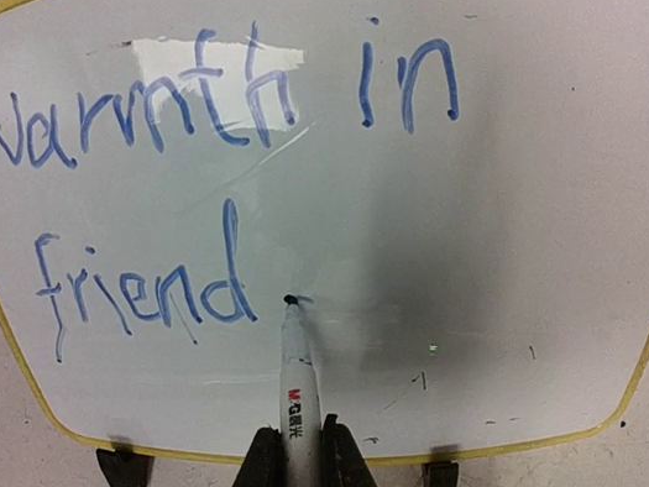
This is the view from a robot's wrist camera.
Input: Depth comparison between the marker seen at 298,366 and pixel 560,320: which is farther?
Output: Probably pixel 560,320.
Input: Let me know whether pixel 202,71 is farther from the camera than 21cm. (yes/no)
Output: No.
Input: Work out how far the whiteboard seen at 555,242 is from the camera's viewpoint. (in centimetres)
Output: Estimated at 13.3cm.
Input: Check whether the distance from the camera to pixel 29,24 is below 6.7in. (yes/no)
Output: Yes.
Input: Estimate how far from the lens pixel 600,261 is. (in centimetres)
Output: That's 13.6cm.
